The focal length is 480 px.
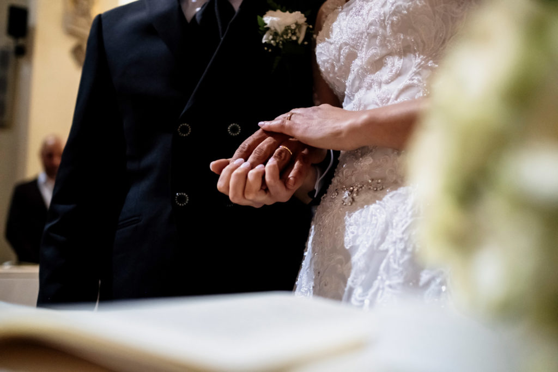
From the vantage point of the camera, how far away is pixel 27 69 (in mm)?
4969

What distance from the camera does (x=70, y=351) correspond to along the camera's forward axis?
0.28m

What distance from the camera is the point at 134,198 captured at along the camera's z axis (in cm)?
124

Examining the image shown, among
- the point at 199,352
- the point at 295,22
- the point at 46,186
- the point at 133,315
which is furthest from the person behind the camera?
the point at 46,186

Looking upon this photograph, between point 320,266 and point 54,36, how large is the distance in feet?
16.1

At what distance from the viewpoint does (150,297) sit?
1186 millimetres

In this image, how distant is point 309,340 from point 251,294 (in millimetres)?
149

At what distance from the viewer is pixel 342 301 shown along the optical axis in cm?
84

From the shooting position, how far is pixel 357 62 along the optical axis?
3.13 feet

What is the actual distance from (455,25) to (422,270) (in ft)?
1.40

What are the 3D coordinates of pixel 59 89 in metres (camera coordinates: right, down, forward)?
(-2.27, -1.00, 5.00)

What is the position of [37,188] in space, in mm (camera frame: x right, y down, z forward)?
(-2232, 25, 4477)

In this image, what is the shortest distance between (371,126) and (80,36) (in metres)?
4.80

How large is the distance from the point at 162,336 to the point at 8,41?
18.7 feet

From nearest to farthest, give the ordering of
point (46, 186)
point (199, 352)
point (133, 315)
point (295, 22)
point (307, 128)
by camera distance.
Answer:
point (199, 352)
point (133, 315)
point (307, 128)
point (295, 22)
point (46, 186)

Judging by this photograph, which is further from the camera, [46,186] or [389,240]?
[46,186]

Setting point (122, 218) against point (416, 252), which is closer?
point (416, 252)

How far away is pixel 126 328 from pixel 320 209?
0.77 meters

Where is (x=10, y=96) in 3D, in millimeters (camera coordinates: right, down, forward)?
(-2759, -917, 4973)

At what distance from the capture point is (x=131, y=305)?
0.35m

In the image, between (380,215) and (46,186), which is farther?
(46,186)

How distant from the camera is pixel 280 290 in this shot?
1220 millimetres

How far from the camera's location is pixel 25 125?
16.4 feet
